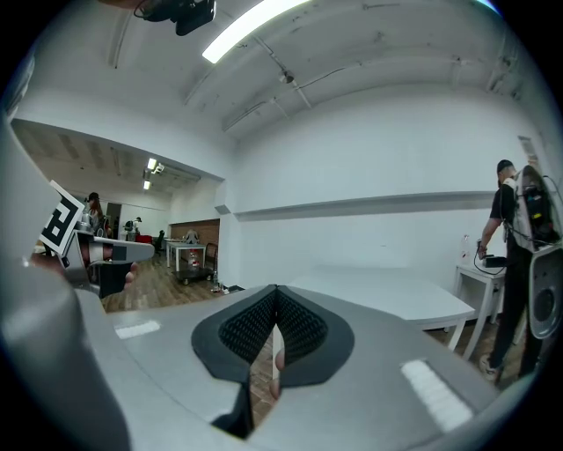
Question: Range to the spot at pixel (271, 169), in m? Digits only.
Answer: 1.87

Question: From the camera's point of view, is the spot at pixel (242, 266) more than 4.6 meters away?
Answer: No.

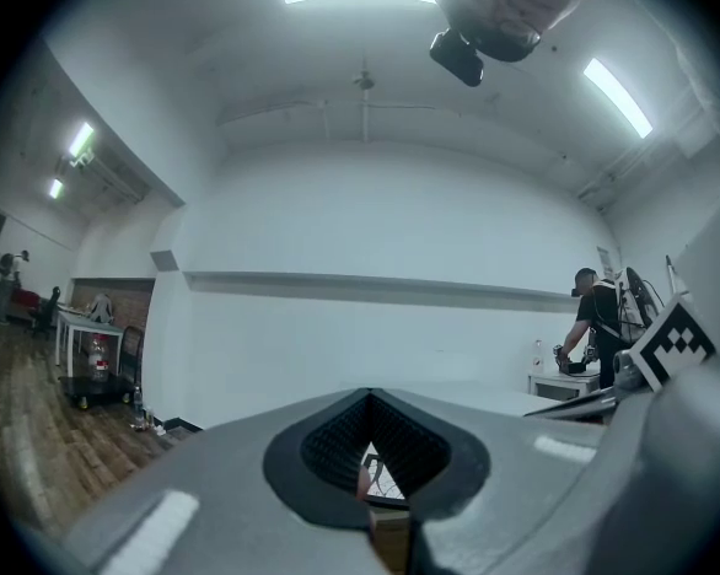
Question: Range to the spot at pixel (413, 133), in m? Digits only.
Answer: 1.48

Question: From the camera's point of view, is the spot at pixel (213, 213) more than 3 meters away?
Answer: No.

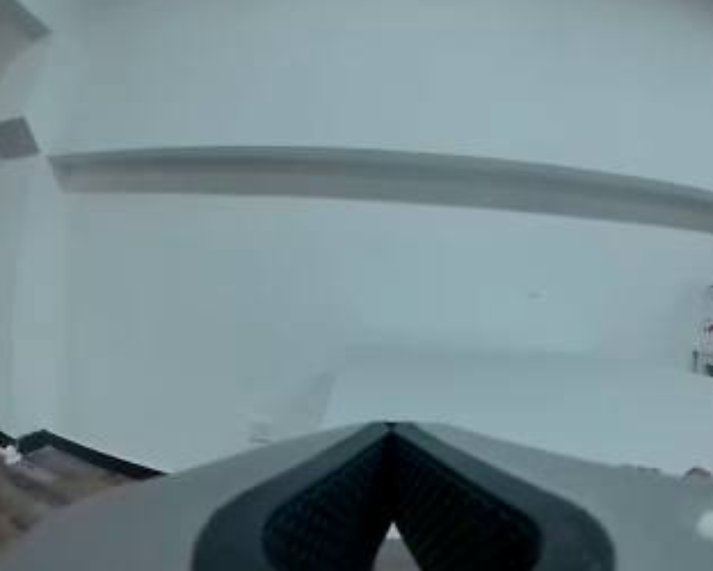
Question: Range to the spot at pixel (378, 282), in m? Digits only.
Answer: 1.26

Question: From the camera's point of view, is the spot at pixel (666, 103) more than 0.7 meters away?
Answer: Yes.

